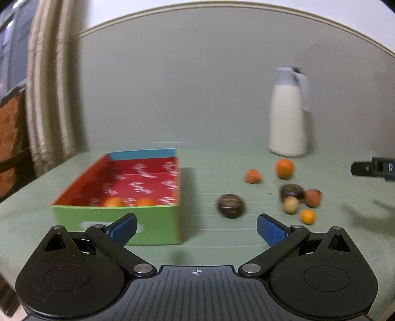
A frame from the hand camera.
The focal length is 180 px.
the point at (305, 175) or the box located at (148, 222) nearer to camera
the box located at (148, 222)
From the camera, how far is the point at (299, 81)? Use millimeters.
389 millimeters
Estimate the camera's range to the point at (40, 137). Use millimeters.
529 millimeters
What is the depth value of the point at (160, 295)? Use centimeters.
4.7 centimeters
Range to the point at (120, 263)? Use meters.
0.062 meters
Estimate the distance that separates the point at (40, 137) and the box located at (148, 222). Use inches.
27.2 inches
